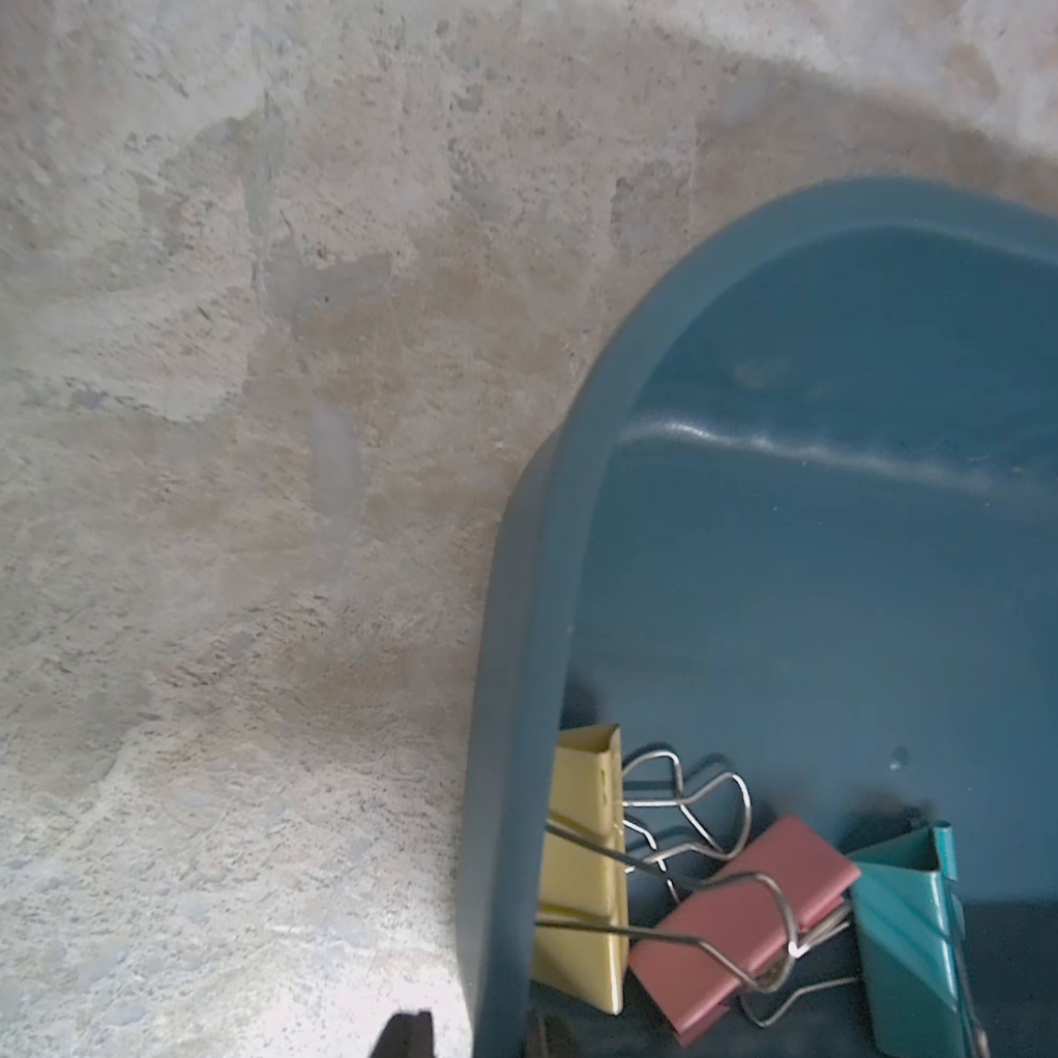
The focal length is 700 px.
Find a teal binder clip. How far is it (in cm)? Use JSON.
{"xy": [907, 912], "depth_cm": 16.4}
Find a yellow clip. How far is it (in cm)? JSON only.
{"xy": [583, 882], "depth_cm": 13.8}
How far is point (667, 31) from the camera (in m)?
0.136
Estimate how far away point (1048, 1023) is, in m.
0.183
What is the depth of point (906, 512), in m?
0.160
